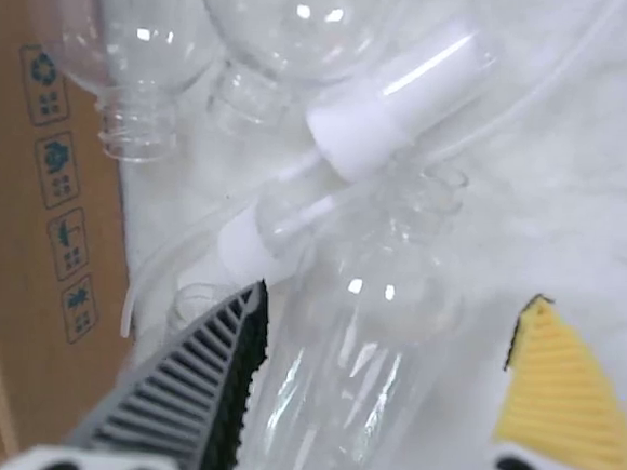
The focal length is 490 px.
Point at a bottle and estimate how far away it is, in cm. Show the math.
Pixel: (123, 26)
Edge pixels: (54, 61), (209, 61)
Size in pixels = 209 − 54 = 155 px
Real size ≈ 4.0 cm
Distance = focal length × real size / size in pixels = 490 × 4.0 / 155 = 12.6 cm
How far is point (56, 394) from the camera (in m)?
0.148
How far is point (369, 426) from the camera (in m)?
0.166
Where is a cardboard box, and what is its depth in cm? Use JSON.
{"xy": [43, 272], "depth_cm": 13.5}
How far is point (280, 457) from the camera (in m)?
0.185
